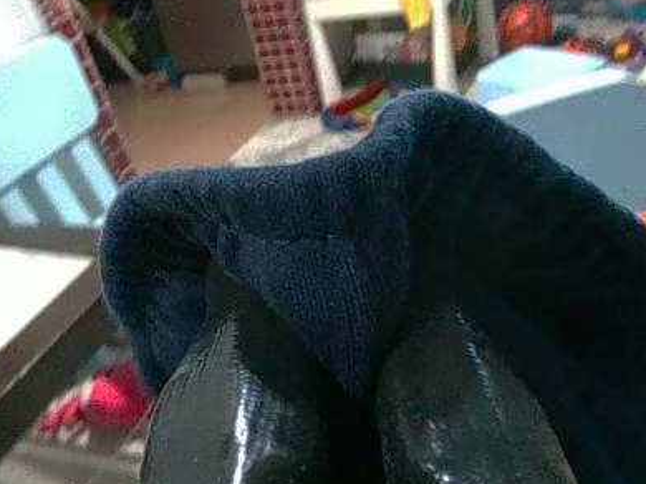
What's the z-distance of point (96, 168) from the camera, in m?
1.303 m.
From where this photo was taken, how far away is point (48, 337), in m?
0.769 m.
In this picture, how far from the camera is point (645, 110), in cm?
55.9 cm.
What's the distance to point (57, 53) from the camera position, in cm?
122.4 cm.
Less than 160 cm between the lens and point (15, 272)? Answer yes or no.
Yes.
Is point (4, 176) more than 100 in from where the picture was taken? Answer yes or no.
No.
